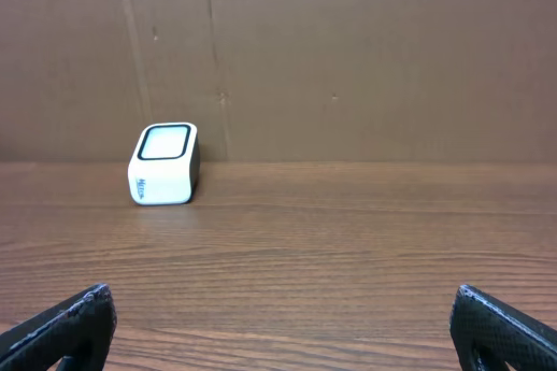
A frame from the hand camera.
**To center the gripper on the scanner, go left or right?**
Left.

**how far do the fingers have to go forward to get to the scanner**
0.38 m.

